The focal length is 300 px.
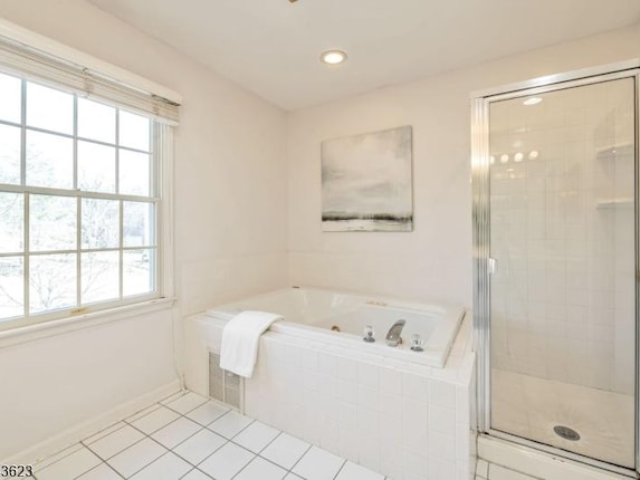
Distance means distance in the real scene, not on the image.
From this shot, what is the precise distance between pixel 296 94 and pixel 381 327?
2190 millimetres

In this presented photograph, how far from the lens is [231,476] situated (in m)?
1.40

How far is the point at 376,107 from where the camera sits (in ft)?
8.58

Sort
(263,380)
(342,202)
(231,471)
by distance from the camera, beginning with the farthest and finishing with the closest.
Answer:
(342,202) → (263,380) → (231,471)

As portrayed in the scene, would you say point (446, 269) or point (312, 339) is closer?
point (312, 339)

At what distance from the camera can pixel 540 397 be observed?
6.04 ft

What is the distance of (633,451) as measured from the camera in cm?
136

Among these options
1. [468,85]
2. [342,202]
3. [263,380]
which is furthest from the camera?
[342,202]

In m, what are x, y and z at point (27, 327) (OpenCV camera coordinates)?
(-1.42, 0.43, 1.50)

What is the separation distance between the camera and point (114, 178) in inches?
73.8

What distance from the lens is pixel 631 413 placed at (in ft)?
4.80

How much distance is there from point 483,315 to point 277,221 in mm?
2044

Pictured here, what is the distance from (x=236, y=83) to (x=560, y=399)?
3.31 meters

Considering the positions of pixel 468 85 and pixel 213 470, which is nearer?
pixel 213 470

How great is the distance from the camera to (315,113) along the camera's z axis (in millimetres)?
2984

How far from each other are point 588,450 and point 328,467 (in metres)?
1.28

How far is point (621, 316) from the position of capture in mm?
1776

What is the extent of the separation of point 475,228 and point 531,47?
1400mm

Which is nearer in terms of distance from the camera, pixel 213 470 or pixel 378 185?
pixel 213 470

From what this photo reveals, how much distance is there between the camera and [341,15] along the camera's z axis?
172cm

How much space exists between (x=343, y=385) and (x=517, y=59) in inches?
96.4

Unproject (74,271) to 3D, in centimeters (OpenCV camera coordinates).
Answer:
(-136, 18, 170)

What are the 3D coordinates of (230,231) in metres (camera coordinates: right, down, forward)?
(-0.75, -0.07, 2.55)
